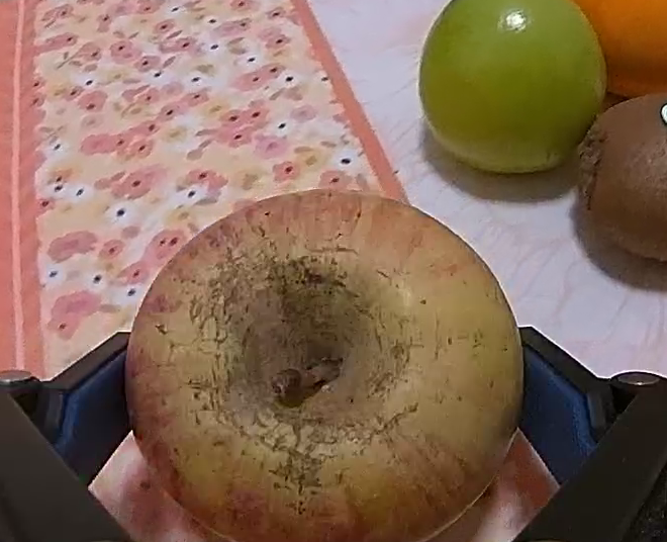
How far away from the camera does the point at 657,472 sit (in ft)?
0.261

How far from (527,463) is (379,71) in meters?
0.144

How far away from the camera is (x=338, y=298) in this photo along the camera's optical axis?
0.121 metres

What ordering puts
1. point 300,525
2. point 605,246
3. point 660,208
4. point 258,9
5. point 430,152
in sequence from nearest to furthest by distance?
point 300,525 < point 660,208 < point 605,246 < point 430,152 < point 258,9

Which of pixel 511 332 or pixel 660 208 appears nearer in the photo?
pixel 511 332

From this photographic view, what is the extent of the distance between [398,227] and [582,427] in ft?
0.147

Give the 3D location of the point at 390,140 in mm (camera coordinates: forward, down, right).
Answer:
(230, -40, 18)

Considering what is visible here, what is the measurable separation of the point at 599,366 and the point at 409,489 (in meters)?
0.085

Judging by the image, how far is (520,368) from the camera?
0.126m

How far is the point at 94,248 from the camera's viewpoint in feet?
0.691

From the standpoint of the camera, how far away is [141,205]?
220 mm

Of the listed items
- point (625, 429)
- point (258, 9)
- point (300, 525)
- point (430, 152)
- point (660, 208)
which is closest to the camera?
point (625, 429)

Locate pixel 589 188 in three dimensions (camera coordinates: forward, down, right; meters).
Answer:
(0.184, -0.020, 0.065)

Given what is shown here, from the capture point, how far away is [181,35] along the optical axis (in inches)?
10.64

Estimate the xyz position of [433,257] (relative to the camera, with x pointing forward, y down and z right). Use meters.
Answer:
(0.124, -0.002, 0.016)

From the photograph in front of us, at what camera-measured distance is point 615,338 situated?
0.183 meters

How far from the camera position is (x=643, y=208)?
173 millimetres

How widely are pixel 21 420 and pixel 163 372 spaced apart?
0.098 feet

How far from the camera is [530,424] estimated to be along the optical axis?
0.422ft

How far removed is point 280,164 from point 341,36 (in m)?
0.065

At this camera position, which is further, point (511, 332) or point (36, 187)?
point (36, 187)

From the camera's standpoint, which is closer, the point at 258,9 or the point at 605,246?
the point at 605,246
